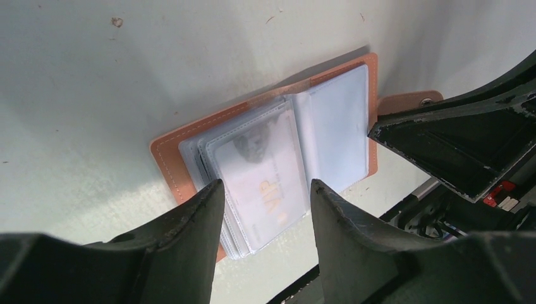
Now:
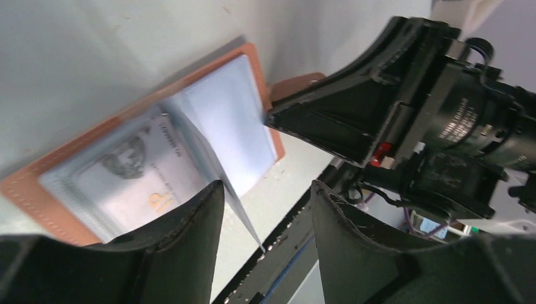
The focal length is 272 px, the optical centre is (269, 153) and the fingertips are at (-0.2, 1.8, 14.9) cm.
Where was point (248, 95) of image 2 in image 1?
[359, 104]
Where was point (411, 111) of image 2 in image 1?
out of view
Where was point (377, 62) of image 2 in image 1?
[523, 91]
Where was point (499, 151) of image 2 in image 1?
out of view
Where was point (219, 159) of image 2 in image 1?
[319, 162]
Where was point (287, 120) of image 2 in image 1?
[394, 136]
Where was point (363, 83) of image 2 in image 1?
[497, 111]
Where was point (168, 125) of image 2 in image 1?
[292, 119]
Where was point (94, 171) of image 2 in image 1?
[226, 149]
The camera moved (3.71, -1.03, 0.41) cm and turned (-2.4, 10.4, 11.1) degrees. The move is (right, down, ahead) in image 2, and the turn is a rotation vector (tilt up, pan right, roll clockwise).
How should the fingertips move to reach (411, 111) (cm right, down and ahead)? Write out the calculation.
In image 1: out of view, so can't triangulate
Depth by eye: about 17.9 cm
Right of the camera = (x - centre x) * depth / focal length = (411 - 269) * 17.9 / 272 = 9.3 cm
Down from the camera = (y - centre y) * depth / focal length = (111 - 153) * 17.9 / 272 = -2.8 cm
From the fingertips = (right, down, depth) - fingertips = (9.3, -2.8, 17.9) - (-0.2, 1.8, 14.9) = (9.5, -4.6, 3.0) cm
Between the fingers? no
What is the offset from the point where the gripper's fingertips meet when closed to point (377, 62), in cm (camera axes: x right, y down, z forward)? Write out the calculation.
In image 1: (523, 91)
Lens distortion: small
Corrected for the turn = (523, 91) rotated by (2.4, -10.4, -11.1) degrees = (431, 50)
Parallax in x = 431 - 377 = 54 px
Pixels from centre = 431 - 269 = 162 px
Depth = (focal length * move right - pixels from centre * move ahead) / parallax = (272 * 3.71 - 162 * 0.41) / 54 = (1009.12 - 66.42) / 54 = 942.7 / 54 = 17.5 cm
Right of the camera = (x - centre x) * depth / focal length = (377 - 269) * 17.5 / 272 = 6.9 cm
Down from the camera = (y - centre y) * depth / focal length = (62 - 153) * 17.5 / 272 = -5.9 cm
From the fingertips = (right, down, depth) - fingertips = (6.9, -5.9, 17.5) - (-0.2, 1.8, 14.9) = (7.1, -7.7, 2.6) cm
Between the fingers? no
